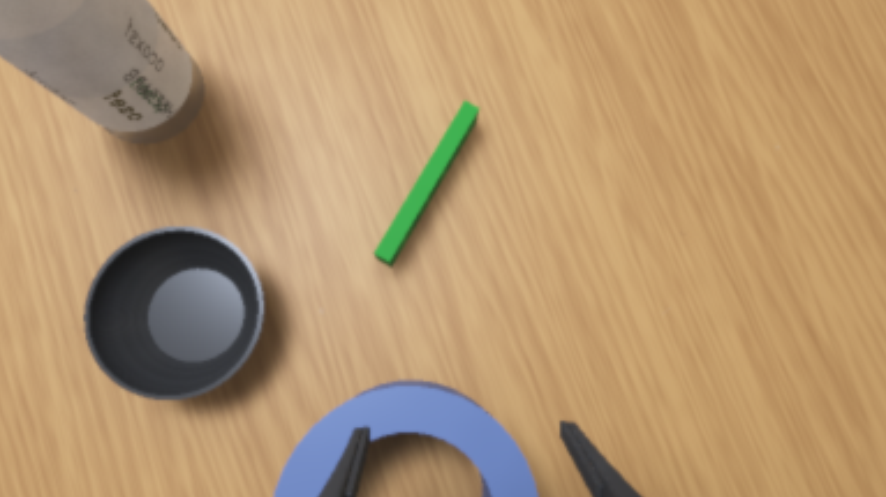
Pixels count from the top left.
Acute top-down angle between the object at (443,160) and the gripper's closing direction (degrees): 60
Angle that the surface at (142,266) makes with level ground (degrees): 53
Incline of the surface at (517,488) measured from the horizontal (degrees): 0
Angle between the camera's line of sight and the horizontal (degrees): 77
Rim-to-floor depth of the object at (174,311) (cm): 2.2
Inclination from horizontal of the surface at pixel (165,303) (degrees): 1
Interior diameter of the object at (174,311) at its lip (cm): 8.0
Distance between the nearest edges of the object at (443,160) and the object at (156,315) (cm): 5.8
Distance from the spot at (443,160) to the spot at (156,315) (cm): 17.3
